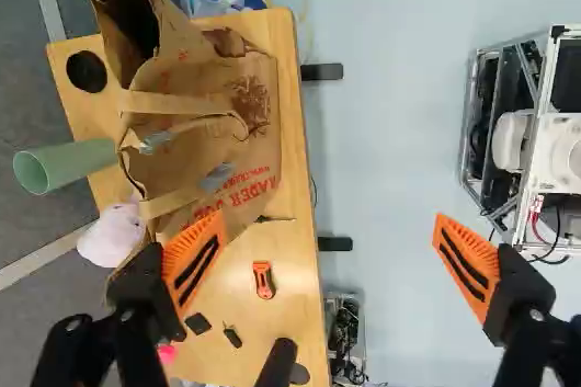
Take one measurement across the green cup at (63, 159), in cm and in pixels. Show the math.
Actual size ≈ 7.6 cm
Edges: (61, 145), (68, 182)
Apparent size = sqrt((68 - 61)^2 + (182 - 145)^2) = 38 px
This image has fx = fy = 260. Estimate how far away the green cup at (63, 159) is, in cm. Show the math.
Depth = focal length * actual size / apparent size = 260 * 7.6 / 38 = 52.0 cm
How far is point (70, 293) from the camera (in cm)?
71.8
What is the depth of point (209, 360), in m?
0.807
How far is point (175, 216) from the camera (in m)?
0.304
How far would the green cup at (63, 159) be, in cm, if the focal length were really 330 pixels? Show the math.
Depth = focal length * actual size / apparent size = 330 * 7.6 / 38 = 66.0 cm
